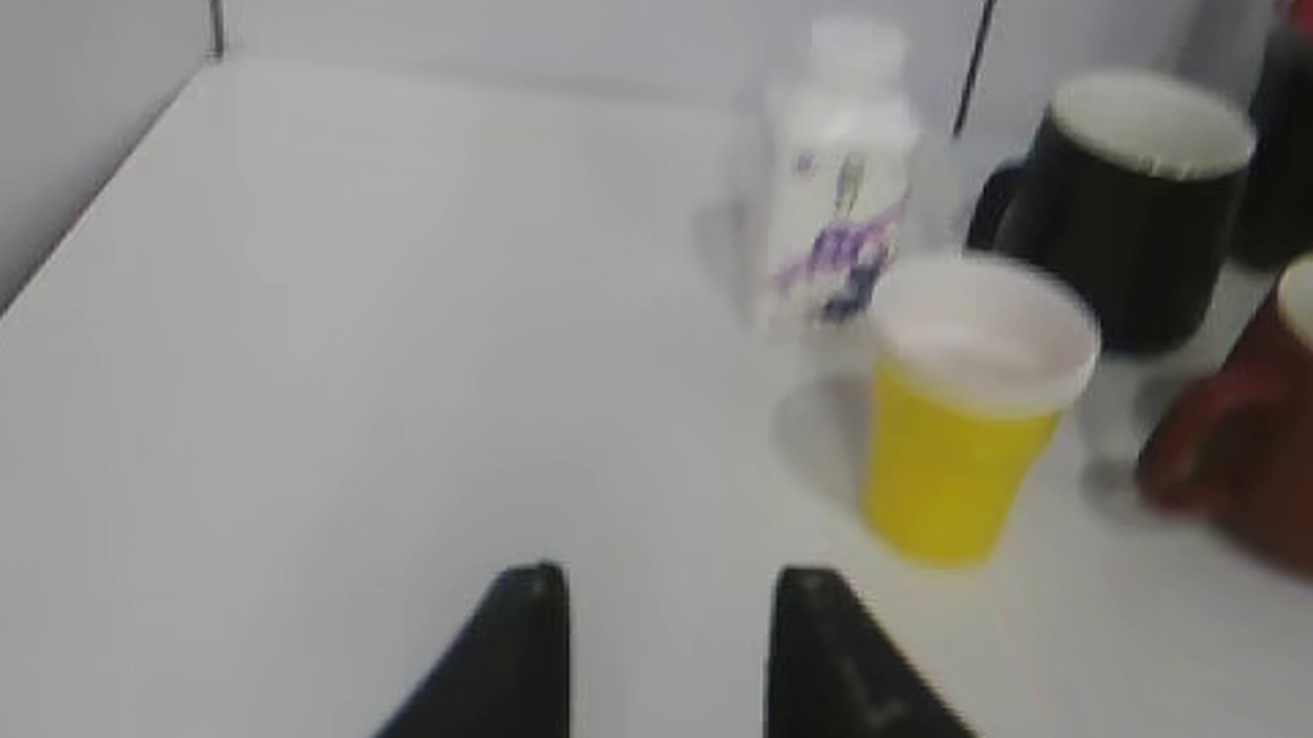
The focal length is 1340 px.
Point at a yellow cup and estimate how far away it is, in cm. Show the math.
Pixel: (984, 339)
Opposite edges: (977, 560), (987, 255)
Apparent size = sqrt((987 - 977)**2 + (560 - 255)**2) = 305 px
Physical size ~ 10.3 cm
Distance = focal length * physical size / apparent size = 1340 * 10.3 / 305 = 45.3 cm
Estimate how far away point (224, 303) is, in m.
0.537
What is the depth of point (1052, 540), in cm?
46.8
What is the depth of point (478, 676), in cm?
9.5
